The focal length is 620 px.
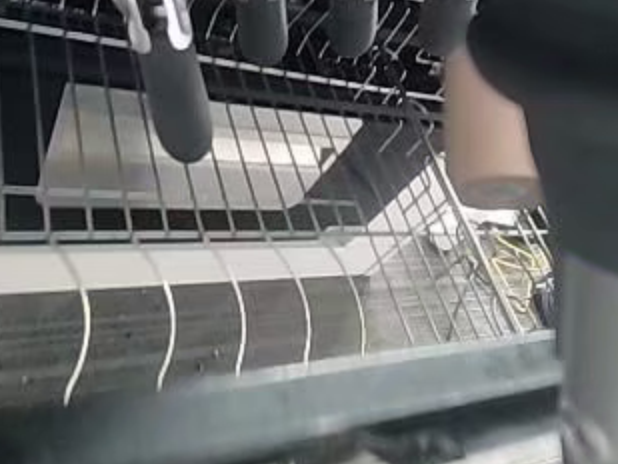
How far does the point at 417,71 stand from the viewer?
546 millimetres

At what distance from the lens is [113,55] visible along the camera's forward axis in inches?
17.58

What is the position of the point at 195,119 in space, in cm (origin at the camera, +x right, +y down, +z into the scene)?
(-2.7, -2.7, 14.7)

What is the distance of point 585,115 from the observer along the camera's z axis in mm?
58

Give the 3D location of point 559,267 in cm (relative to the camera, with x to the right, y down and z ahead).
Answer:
(2.9, 0.4, 7.2)

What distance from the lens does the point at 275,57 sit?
181mm

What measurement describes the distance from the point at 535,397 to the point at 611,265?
129mm

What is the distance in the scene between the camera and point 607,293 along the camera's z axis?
0.225 feet

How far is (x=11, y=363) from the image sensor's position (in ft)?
2.281

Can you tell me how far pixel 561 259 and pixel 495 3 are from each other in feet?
0.099

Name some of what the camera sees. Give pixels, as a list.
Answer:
- mug (489, 137)

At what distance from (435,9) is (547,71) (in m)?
0.099

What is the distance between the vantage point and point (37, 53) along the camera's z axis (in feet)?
1.400

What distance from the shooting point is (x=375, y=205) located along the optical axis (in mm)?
718
